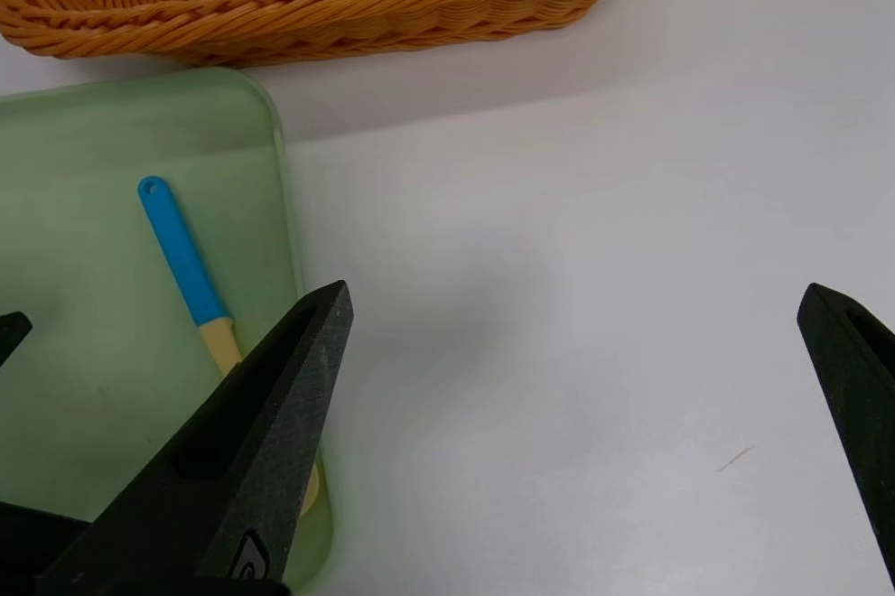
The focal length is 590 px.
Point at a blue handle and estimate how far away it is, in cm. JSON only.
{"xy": [207, 310], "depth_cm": 28.3}
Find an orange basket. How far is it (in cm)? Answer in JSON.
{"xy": [211, 32], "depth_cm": 23.2}
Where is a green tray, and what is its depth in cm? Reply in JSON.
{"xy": [51, 254], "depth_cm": 29.6}
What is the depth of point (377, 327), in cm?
30.1
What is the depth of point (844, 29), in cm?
33.8
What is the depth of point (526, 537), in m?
0.290
